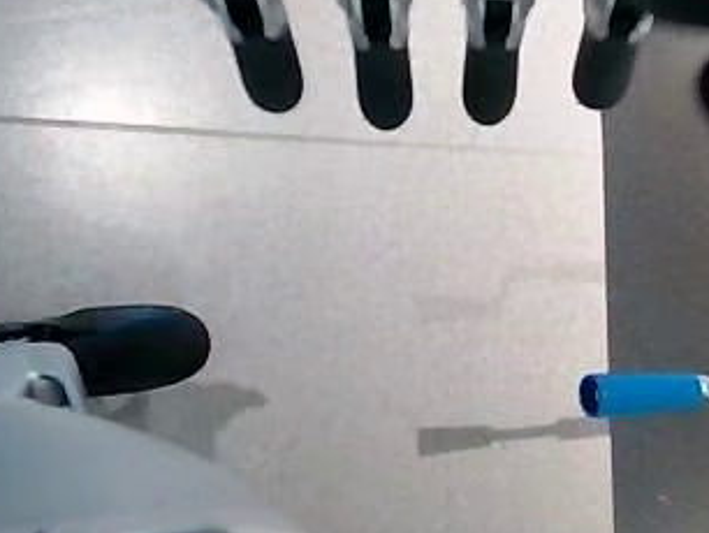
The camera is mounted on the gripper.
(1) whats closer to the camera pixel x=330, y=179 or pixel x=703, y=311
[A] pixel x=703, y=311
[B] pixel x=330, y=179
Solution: [B]
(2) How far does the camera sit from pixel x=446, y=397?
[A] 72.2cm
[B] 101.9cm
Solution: [A]
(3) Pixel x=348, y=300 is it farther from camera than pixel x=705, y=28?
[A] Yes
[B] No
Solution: [A]
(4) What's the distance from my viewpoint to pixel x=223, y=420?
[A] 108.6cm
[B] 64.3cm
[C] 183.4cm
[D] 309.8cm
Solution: [B]
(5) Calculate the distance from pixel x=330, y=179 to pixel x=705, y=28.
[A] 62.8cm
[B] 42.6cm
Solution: [A]
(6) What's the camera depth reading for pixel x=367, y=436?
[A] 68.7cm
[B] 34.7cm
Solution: [A]
